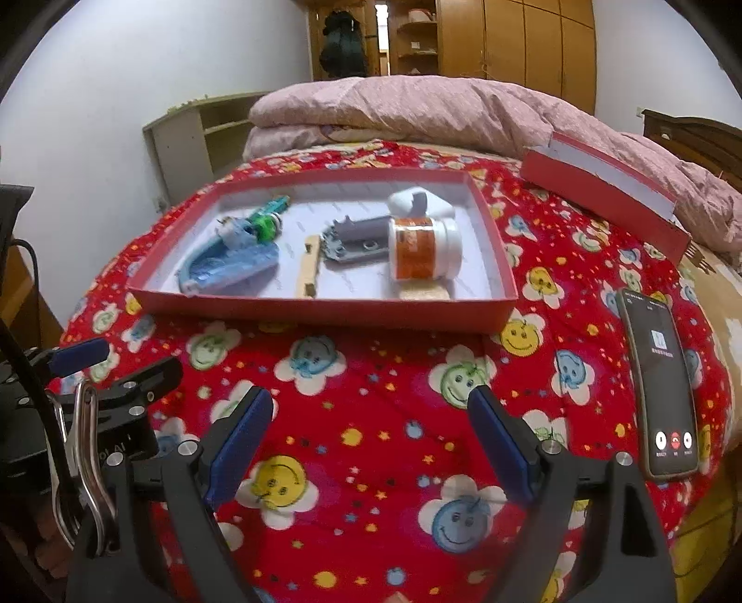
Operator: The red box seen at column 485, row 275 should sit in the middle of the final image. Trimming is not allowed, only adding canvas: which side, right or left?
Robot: right
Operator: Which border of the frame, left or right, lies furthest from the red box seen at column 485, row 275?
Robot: left
